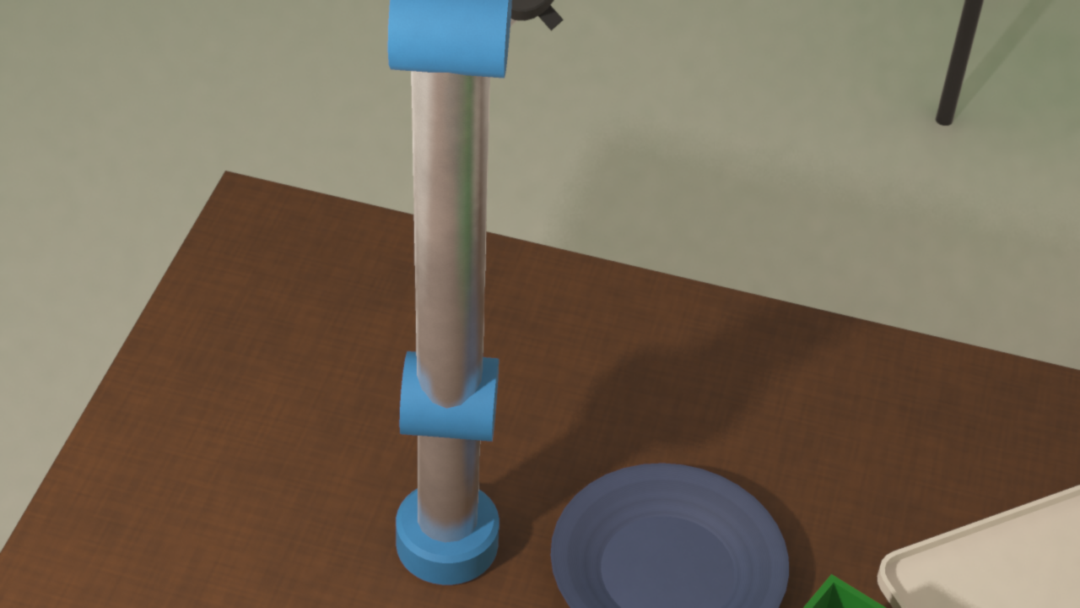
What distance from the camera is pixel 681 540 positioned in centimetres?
152.9

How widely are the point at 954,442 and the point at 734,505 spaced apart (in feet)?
0.668

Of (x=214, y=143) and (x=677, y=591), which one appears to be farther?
(x=214, y=143)

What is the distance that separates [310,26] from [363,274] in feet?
5.387

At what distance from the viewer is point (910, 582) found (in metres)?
1.513

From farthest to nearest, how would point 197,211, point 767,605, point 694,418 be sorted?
point 197,211, point 694,418, point 767,605

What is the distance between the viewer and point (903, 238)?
3.001 m

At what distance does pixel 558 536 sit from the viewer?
1.506 metres

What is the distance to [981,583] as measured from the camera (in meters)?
1.515

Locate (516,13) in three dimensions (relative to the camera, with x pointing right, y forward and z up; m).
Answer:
(-0.017, 1.438, 0.208)

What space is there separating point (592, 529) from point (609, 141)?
165.3cm

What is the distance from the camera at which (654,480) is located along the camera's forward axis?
155.3 cm

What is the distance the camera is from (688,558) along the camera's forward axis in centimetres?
151.8

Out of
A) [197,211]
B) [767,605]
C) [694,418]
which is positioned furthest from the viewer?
[197,211]

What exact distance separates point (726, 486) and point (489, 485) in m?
0.184

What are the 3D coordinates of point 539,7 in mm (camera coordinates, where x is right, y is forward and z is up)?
(0, 1425, 211)

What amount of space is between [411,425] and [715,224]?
1.680 m

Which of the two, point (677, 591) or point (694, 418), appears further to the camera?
point (694, 418)

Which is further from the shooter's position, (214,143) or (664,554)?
(214,143)

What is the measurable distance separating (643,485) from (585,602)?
0.120 metres

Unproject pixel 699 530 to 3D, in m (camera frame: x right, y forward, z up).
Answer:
(0.123, 1.537, -0.174)

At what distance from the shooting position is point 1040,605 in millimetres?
1504

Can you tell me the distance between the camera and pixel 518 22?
10.874 ft
